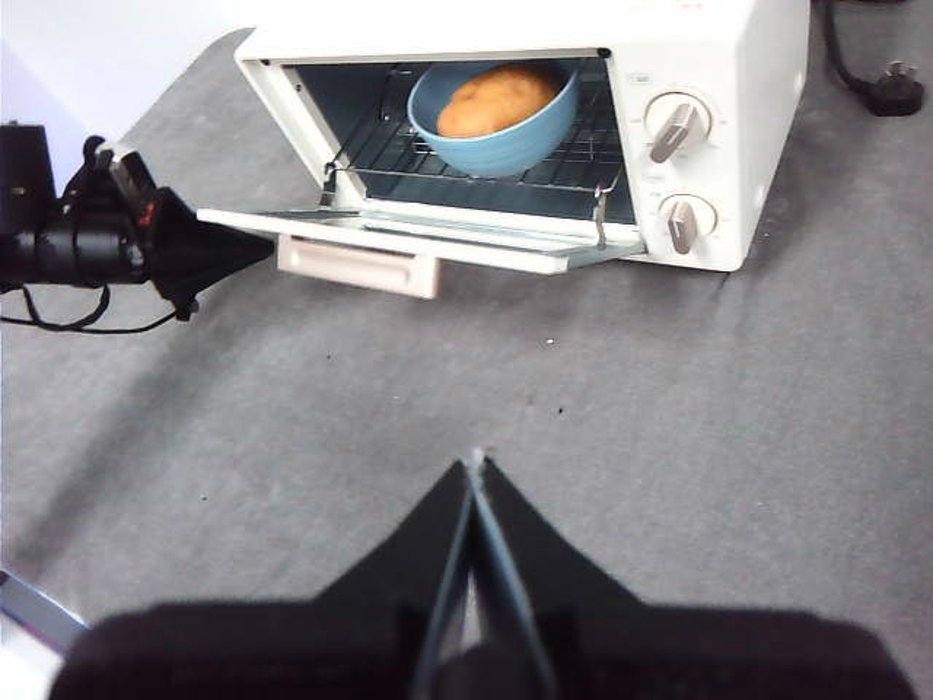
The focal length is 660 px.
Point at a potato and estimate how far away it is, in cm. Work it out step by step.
Pixel: (496, 99)
Edge pixels: (436, 122), (552, 78)
Size in pixels = sqrt((552 - 436)**2 + (122 - 78)**2) = 124 px
Real size ~ 8.6 cm
Depth = focal length * real size / size in pixels = 660 * 8.6 / 124 = 45.8 cm
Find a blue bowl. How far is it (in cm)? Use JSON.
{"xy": [494, 130], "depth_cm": 43.4}
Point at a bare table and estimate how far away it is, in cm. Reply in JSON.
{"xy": [700, 410], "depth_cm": 43.4}
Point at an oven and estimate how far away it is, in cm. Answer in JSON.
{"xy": [729, 131], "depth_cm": 36.4}
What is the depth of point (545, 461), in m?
0.447
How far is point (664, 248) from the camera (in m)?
0.464
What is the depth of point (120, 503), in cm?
54.5
